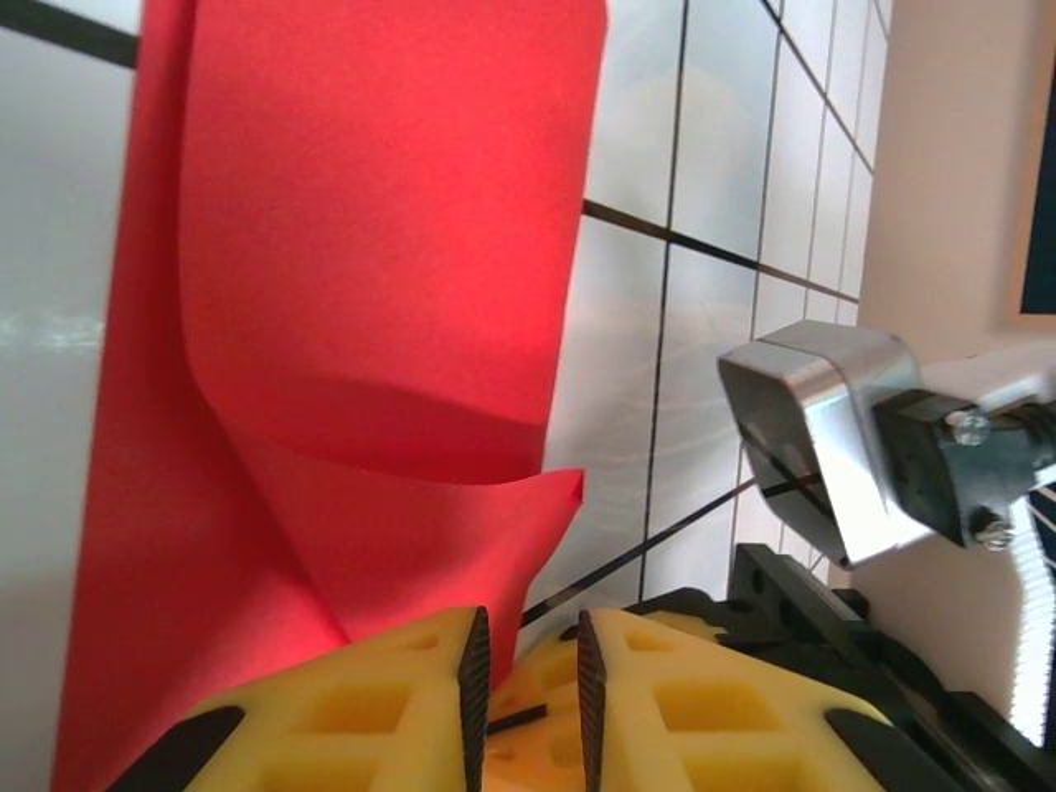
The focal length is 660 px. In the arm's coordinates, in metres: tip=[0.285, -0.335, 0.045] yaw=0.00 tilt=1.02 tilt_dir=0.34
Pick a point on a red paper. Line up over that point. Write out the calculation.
Red paper: at (350, 210)
Where the gripper would land: (373, 582)
Error right in the picture: about 0.000 m
Error up in the picture: about 0.062 m
Picture right, in the arm's axes = (cos(yaw), sin(yaw)) = (cos(0.00), sin(0.00)) = (1.000, 0.000)
Picture up, in the arm's axes = (-sin(yaw), cos(yaw)) = (0.000, 1.000)
Move = error right * picture right + error up * picture up = 0.000 * (1.000, 0.000) + 0.062 * (0.000, 1.000) = (0.000, 0.062) m
Target = tip + move = (0.285, -0.335) + (0.000, 0.062) = (0.285, -0.273) m
Length of the move = sqrt(0.000^2 + 0.062^2) = 0.062 m
Already lined up (within 0.02 m)? 0.062 >= 0.02, so no
